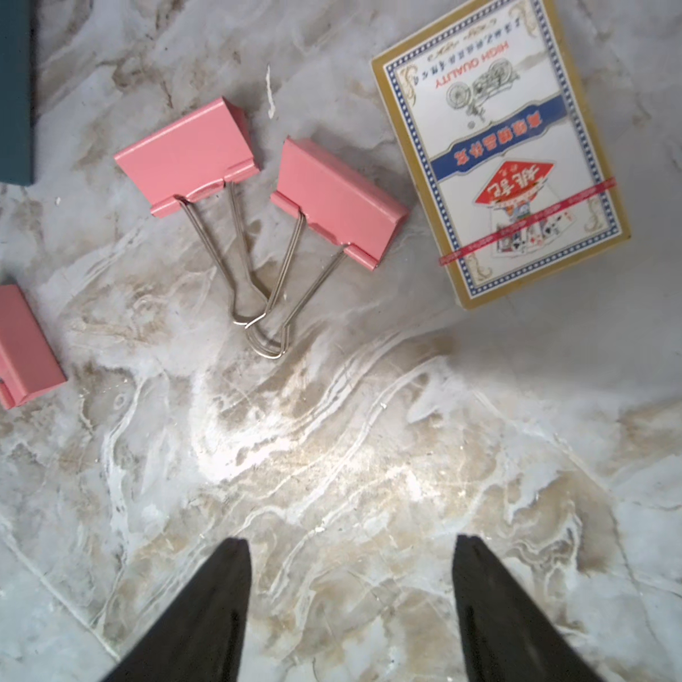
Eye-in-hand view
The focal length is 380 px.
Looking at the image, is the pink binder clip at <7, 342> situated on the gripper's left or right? left
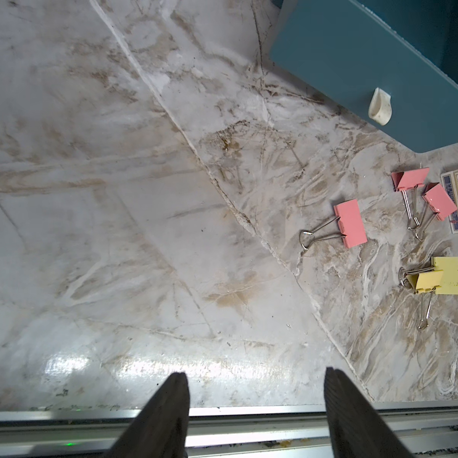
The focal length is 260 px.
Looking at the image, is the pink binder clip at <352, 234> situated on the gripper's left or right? right
